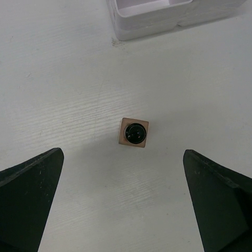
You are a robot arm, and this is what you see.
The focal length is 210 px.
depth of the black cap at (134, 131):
0.207 m
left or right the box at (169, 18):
Right
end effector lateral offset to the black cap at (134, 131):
0.009 m to the right
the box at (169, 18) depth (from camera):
0.264 m
